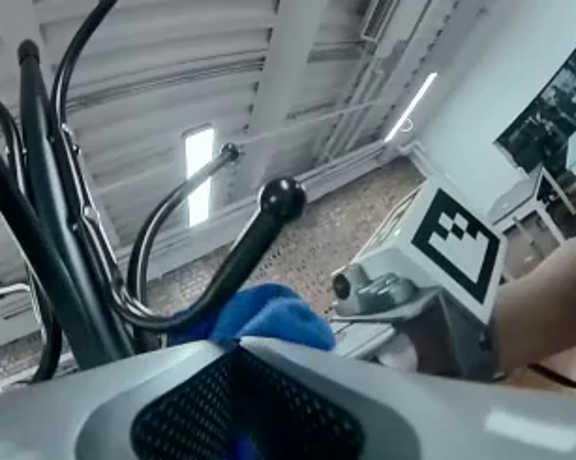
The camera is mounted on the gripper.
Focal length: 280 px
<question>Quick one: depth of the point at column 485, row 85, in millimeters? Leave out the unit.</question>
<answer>3591</answer>
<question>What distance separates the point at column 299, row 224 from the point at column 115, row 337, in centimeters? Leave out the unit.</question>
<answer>383.2</answer>
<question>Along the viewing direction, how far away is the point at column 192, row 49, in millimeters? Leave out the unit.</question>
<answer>1621</answer>
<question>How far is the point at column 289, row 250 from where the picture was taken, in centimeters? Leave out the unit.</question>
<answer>371.6</answer>
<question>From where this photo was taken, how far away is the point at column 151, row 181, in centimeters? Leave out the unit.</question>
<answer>246.6</answer>
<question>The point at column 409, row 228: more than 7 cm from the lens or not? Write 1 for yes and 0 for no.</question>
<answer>1</answer>
